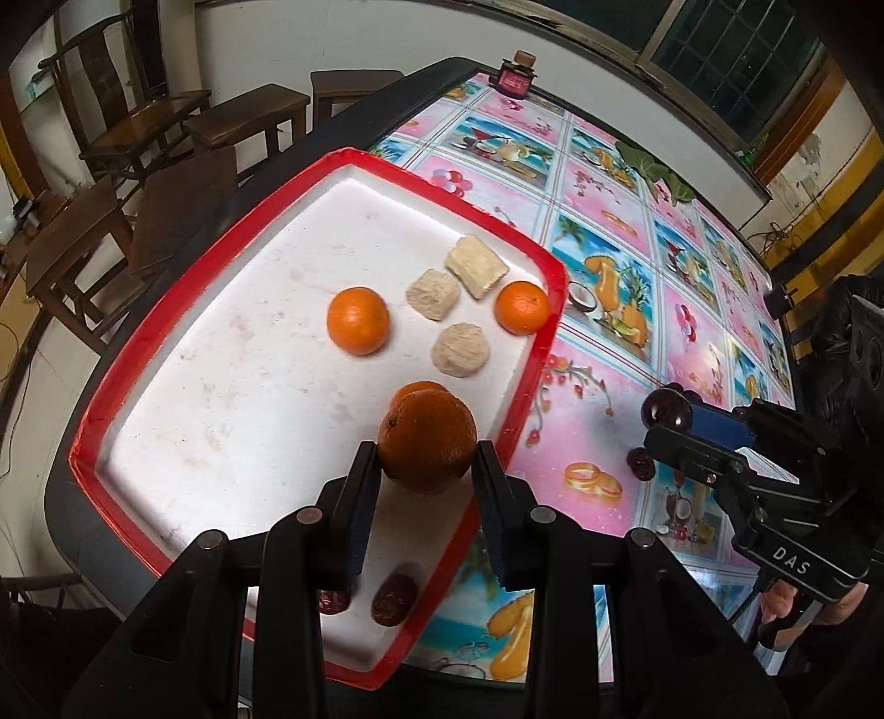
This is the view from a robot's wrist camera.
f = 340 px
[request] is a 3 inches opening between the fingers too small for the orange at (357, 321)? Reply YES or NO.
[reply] NO
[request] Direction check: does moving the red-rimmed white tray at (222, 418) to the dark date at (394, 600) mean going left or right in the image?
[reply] right
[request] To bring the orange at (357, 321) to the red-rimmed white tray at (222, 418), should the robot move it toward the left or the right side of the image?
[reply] left
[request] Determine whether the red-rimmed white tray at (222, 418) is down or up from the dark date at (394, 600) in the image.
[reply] up
